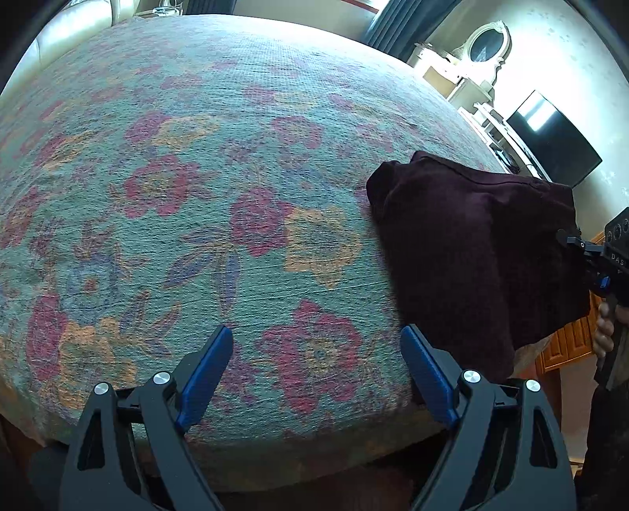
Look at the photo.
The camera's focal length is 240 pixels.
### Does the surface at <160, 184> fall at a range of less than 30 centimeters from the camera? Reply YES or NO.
YES

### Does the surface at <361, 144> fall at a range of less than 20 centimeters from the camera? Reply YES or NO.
NO

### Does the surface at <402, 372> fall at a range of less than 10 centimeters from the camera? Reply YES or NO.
NO

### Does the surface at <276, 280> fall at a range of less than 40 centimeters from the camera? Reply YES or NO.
YES

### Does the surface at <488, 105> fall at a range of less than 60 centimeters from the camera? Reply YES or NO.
NO

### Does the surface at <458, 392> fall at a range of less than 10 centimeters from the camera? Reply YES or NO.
YES

